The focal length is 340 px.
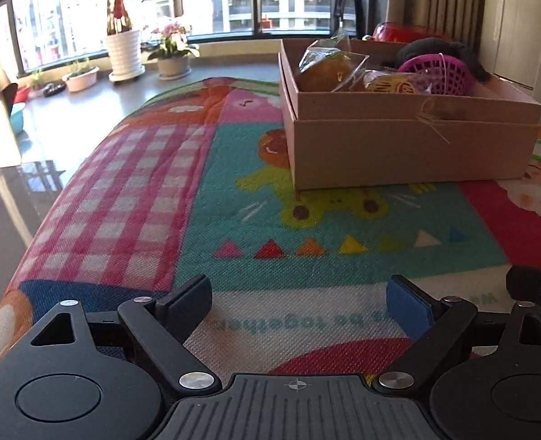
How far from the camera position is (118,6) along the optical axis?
2027 millimetres

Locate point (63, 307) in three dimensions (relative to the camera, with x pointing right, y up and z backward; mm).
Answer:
(-62, -27, -85)

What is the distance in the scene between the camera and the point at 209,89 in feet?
1.333

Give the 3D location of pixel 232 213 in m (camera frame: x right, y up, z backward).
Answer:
(-0.024, 0.004, -0.214)

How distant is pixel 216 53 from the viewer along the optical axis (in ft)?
8.249

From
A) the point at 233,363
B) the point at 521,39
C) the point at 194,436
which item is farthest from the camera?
the point at 521,39

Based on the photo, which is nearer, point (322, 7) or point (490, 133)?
point (490, 133)

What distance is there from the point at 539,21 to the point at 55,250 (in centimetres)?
109.1

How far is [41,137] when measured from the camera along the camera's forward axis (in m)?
1.735

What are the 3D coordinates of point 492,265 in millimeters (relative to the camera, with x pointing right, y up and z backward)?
(127, -28, -165)

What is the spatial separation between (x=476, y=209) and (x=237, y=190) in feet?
0.551

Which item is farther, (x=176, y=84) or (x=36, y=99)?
(x=36, y=99)

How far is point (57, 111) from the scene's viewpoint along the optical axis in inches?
81.70

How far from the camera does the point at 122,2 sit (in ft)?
6.681

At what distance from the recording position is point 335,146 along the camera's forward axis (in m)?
0.205

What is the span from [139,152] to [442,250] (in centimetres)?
25.2

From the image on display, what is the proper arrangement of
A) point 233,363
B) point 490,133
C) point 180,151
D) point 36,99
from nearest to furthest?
point 233,363
point 490,133
point 180,151
point 36,99

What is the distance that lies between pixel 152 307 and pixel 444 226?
175 millimetres

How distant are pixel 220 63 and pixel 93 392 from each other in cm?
276.2

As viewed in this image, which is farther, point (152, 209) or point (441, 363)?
point (152, 209)

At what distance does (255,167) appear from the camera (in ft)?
0.834

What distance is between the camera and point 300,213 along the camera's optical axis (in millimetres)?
211

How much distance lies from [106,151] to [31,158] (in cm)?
173.3
